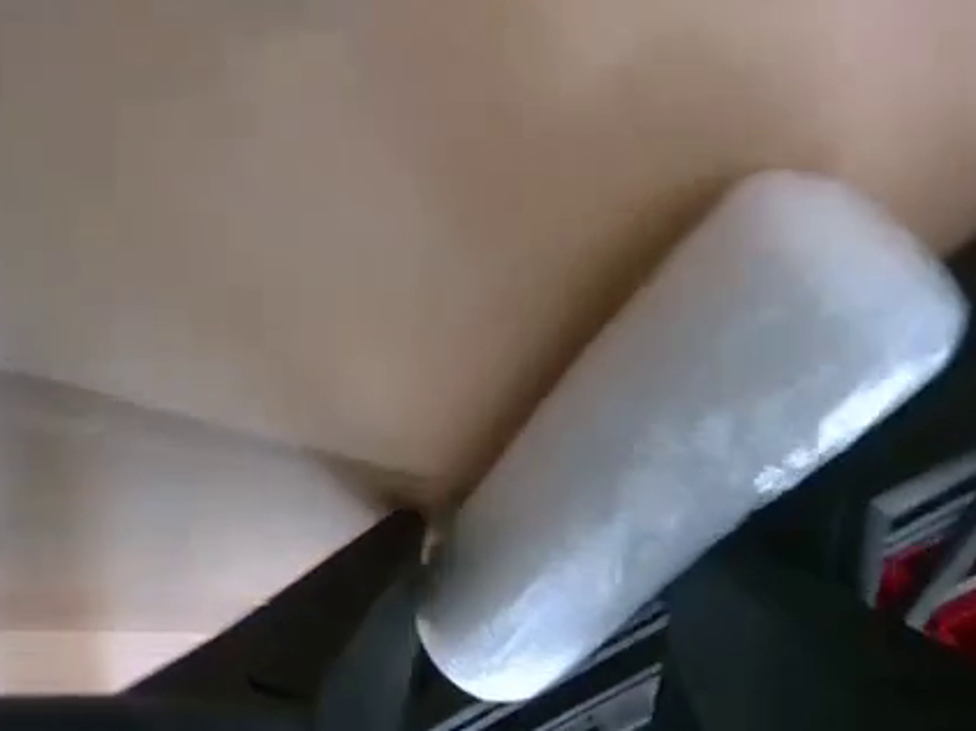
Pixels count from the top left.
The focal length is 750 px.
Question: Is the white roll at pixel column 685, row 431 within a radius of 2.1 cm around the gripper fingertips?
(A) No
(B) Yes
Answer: A

